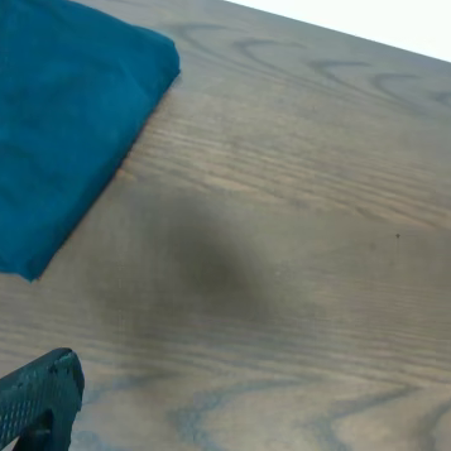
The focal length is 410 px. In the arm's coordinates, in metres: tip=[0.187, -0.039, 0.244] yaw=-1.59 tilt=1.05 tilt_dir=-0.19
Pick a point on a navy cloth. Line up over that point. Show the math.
Navy cloth: pixel (19, 82)
Spot straight below the gripper: (173, 446)
Gap right in the image ~ -0.191 m
Gap up in the image ~ 0.299 m
Image right, in the arm's axes = (cos(yaw), sin(yaw)) = (cos(-1.59), sin(-1.59)) = (-0.019, -1.000)
Image up, in the arm's axes = (-sin(yaw), cos(yaw)) = (1.000, -0.019)
Move = gap right * image right + gap up * image up = -0.191 * (-0.019, -1.000) + 0.299 * (1.000, -0.019) = (0.303, 0.185) m
Target = tip + move = (0.187, -0.039) + (0.303, 0.185) = (0.490, 0.146) m
Distance to move = sqrt(0.303**2 + 0.185**2) = 0.355 m
Lined up already (within 0.02 m)? 0.355 >= 0.02, so no
